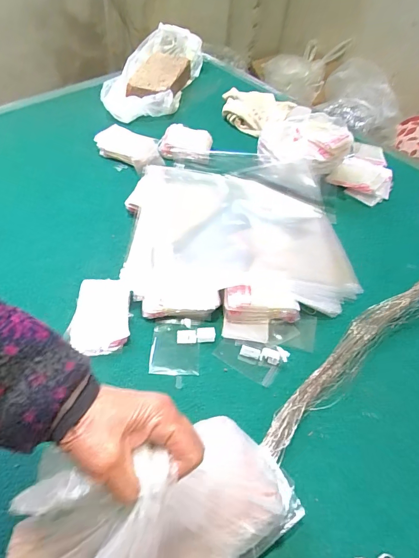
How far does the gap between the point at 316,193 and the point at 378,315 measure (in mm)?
273

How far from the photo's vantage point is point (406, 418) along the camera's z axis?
0.490 m

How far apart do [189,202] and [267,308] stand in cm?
27.1

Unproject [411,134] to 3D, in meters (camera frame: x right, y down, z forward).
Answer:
(0.703, -0.502, 1.273)

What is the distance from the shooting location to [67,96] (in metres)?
0.945

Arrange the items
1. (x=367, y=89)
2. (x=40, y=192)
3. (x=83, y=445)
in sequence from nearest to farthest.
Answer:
(x=83, y=445) < (x=40, y=192) < (x=367, y=89)

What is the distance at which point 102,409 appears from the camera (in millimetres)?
251

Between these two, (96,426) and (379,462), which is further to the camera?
(379,462)

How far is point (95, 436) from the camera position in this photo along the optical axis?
0.786 feet

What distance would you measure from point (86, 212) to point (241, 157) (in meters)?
0.328

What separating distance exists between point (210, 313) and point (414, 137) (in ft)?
3.718

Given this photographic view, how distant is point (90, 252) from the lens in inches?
25.34

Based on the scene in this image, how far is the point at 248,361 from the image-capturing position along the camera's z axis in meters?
0.526

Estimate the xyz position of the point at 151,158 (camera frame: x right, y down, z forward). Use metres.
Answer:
(-0.125, -0.261, 0.795)

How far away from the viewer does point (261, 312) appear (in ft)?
1.800

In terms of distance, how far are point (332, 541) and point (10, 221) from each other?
733 mm

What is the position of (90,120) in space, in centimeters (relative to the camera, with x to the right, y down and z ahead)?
(-29.7, -39.5, 91.3)

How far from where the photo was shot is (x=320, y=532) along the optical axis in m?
0.404

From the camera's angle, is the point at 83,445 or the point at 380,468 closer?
the point at 83,445

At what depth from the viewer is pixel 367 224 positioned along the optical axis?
73.7 cm

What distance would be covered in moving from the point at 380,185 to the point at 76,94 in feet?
2.561

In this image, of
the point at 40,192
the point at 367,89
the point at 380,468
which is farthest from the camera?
the point at 367,89

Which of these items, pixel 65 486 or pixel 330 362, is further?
pixel 330 362
